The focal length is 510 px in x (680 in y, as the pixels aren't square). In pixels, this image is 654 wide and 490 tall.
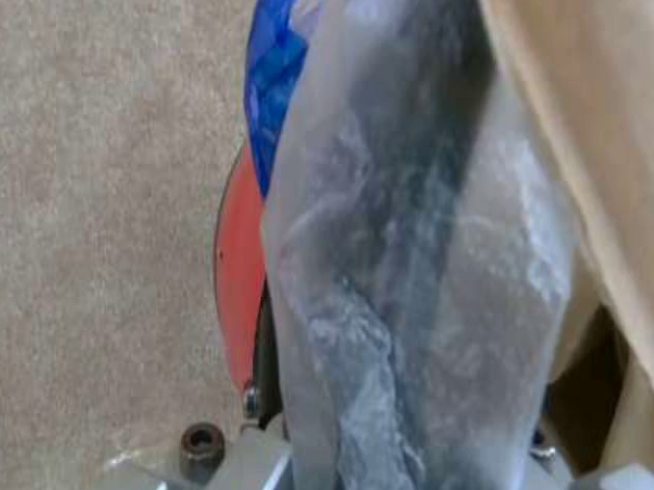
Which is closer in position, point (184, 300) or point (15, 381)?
point (15, 381)

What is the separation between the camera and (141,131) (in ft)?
1.346

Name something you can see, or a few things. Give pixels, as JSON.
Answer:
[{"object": "red-and-blue wall", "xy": [244, 268]}]

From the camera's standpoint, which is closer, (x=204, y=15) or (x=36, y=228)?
(x=36, y=228)

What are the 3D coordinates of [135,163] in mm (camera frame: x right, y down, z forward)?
(-156, -50, 403)

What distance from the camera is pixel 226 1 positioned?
1.537ft

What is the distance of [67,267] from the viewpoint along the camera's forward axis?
1.212 ft

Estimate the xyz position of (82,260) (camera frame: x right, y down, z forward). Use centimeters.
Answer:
(-18.8, 0.8, 37.4)

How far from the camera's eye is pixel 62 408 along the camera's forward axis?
34.8cm

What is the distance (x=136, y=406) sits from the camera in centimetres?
36.7

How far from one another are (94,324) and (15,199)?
94 millimetres

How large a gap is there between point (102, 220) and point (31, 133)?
75 mm

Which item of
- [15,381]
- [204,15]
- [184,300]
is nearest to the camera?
[15,381]

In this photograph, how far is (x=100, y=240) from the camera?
0.381 meters

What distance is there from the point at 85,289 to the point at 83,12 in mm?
173

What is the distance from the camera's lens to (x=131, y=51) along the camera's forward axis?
41.9cm

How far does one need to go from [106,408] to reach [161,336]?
0.187ft

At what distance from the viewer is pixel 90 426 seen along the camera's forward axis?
352 millimetres
